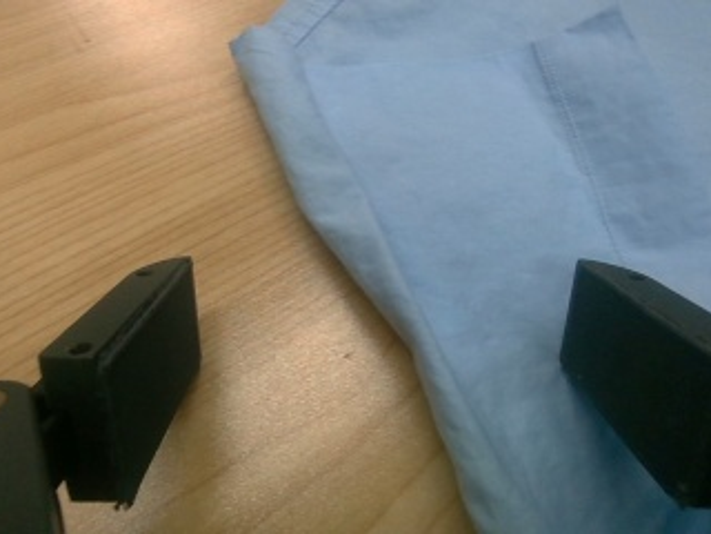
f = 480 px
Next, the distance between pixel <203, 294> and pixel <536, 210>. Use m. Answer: Close to 0.077 meters.
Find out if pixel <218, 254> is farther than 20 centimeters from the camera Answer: Nope.
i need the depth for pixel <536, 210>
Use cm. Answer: Roughly 10.8 centimeters from the viewpoint.
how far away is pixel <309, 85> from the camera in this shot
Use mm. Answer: Pixel <309, 85> sits about 131 millimeters away.
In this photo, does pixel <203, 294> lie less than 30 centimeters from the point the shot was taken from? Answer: Yep.
